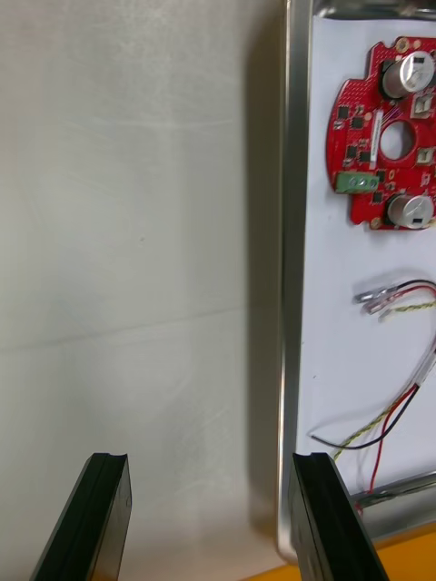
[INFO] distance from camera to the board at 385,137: 19cm
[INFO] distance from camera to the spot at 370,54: 17cm
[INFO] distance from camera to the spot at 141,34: 15cm
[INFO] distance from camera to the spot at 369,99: 18cm
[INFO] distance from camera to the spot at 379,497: 27cm
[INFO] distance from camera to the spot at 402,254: 21cm
